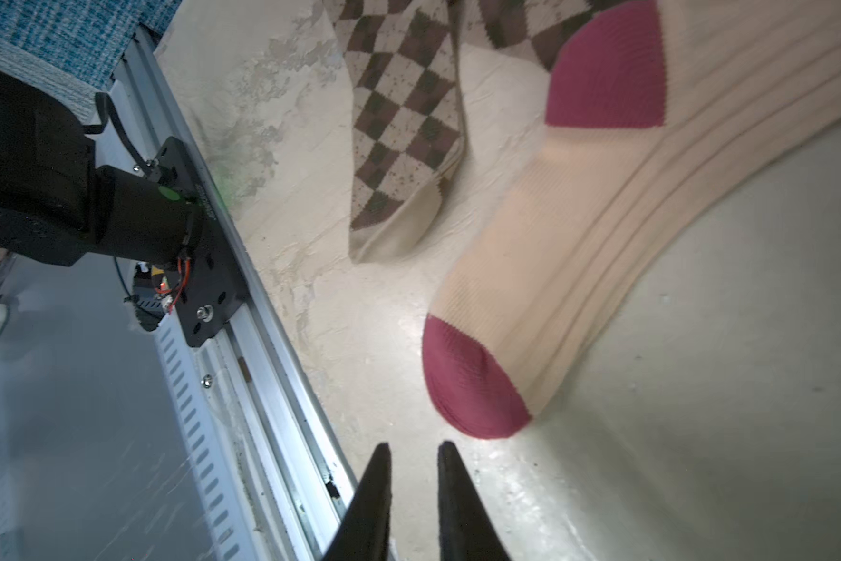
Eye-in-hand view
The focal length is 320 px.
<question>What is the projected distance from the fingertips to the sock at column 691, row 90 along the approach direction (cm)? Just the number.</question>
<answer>9.5</answer>
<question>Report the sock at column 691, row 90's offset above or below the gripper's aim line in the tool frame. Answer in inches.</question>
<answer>3.8 up</answer>
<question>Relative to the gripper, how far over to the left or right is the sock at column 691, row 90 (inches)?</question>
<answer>4.6 to the right</answer>
